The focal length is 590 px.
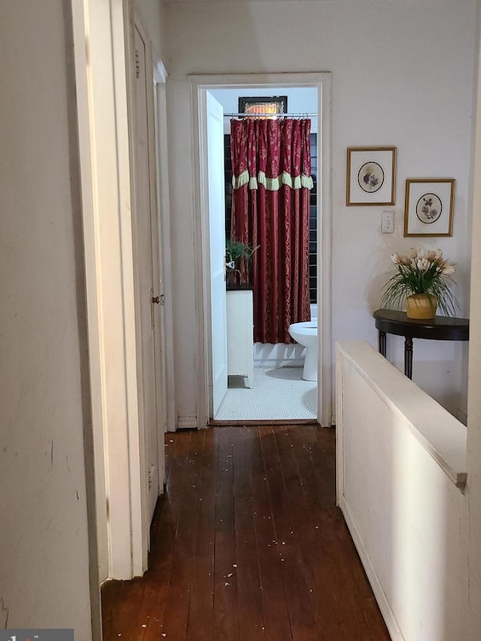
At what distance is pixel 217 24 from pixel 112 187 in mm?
1904

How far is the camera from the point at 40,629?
1.07 metres

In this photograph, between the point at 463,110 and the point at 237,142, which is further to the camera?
the point at 237,142

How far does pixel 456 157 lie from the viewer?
3596 mm

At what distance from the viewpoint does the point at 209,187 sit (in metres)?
3.77

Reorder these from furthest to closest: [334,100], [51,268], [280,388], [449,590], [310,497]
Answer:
[280,388], [334,100], [310,497], [449,590], [51,268]

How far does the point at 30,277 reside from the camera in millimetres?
1016

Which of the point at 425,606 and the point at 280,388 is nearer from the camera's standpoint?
the point at 425,606

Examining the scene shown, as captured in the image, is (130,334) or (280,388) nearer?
(130,334)

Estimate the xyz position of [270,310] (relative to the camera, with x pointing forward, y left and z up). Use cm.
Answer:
(529, -27, 9)

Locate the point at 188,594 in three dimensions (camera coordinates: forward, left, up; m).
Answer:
(2.16, 0.19, -0.99)

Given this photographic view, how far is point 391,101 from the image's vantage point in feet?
11.6

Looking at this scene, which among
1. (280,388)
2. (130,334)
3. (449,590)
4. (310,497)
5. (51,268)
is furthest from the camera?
(280,388)

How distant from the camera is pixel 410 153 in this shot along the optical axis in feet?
11.8

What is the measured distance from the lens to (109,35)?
2.00 m

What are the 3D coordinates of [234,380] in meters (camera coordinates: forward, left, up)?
(4.92, 0.05, -0.50)

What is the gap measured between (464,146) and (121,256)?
244 centimetres

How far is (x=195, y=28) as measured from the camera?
3.47 metres

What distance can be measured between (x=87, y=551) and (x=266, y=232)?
403 centimetres

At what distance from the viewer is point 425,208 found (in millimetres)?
3648

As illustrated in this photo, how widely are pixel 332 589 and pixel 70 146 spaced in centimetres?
177

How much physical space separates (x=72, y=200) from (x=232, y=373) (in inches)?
133

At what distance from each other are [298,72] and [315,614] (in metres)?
2.86
